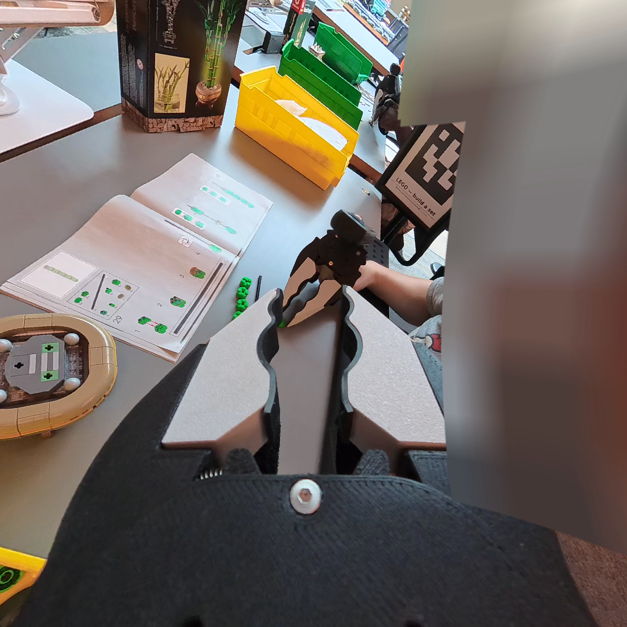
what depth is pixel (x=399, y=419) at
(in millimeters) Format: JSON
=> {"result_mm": 68}
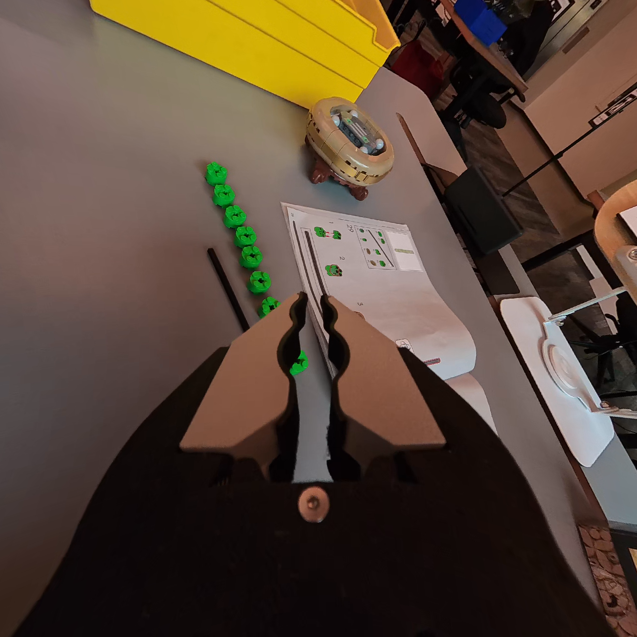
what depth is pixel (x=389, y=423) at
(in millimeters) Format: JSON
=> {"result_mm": 69}
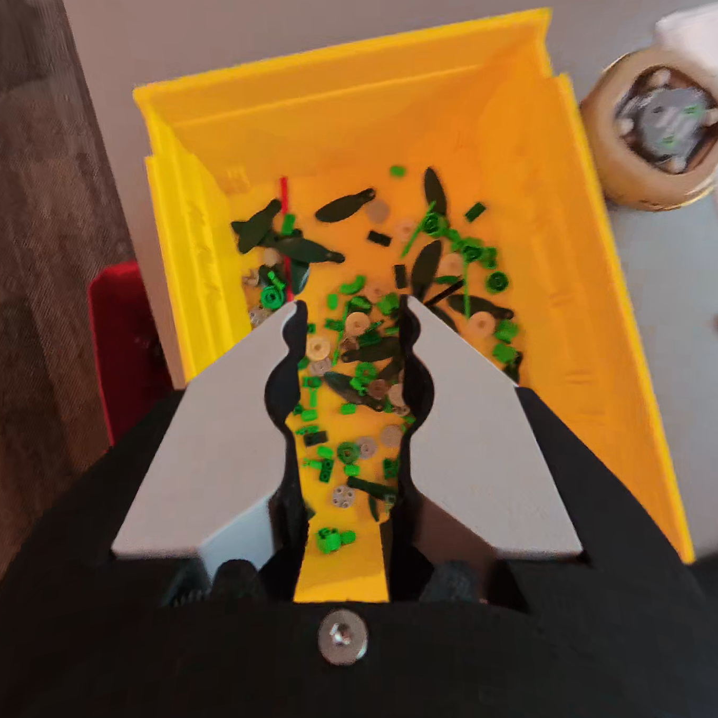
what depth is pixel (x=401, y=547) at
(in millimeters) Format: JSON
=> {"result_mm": 266}
